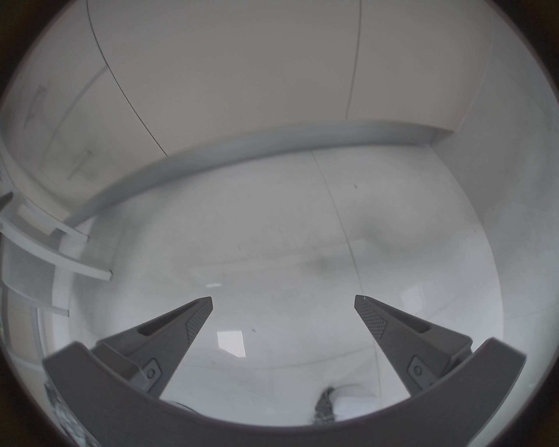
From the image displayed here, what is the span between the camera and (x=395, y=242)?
245 mm

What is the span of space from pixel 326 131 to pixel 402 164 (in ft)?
0.773

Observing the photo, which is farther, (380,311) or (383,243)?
(383,243)

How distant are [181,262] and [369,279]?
0.353 m

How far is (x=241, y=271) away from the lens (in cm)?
25.0

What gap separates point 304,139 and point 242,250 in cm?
30.0

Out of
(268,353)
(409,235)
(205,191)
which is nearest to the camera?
(268,353)

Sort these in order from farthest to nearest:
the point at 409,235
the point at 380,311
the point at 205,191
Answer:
1. the point at 205,191
2. the point at 409,235
3. the point at 380,311

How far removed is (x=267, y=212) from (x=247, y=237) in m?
0.064

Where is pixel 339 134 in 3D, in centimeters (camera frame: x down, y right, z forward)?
(-22.8, 15.1, 33.5)

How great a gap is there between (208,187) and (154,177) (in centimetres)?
20.3

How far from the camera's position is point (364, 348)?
17.5 cm

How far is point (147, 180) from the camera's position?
35.6cm

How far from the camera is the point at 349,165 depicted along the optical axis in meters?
0.340

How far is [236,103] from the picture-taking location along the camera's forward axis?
206 mm

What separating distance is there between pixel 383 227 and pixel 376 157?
21.7 centimetres

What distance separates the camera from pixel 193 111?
19.9 cm

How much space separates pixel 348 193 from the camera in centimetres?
30.2

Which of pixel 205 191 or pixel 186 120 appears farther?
pixel 205 191

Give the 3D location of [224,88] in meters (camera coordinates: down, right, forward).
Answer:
(-0.211, -0.087, 0.179)

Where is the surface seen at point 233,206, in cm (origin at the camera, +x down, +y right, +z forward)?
(-3.7, -10.0, 31.3)

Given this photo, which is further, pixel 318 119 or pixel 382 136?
pixel 382 136

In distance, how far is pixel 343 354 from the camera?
0.577ft
